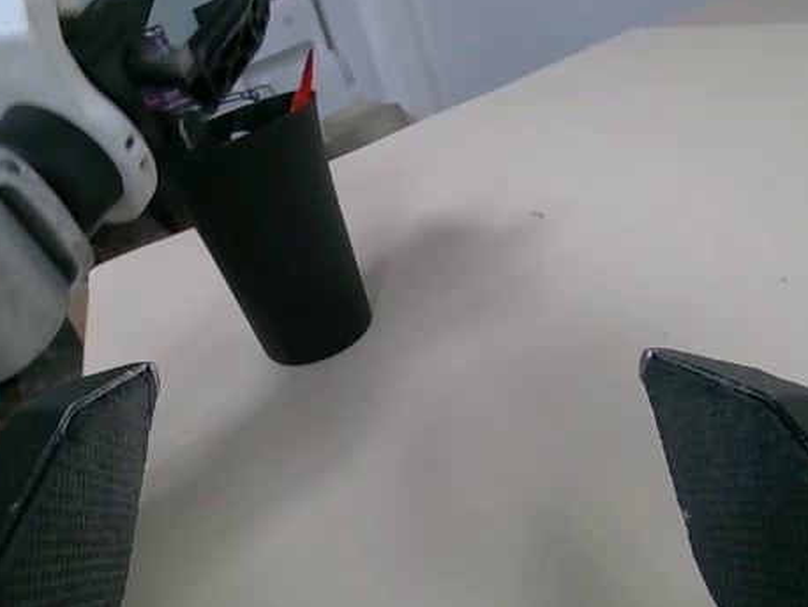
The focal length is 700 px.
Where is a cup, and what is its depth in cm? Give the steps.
Location: (277, 232)
Opposite edges: (212, 252), (342, 217)
Apparent size = √((342 - 212)² + (252 - 217)²) = 135 px
Physical size ≈ 6.2 cm
Distance from the camera = focal length · physical size / apparent size = 700 · 6.2 / 135 = 32.1 cm
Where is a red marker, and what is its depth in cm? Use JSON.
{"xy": [304, 94], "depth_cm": 30.1}
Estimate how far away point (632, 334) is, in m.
0.273
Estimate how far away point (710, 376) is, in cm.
8.4
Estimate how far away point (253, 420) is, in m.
0.324
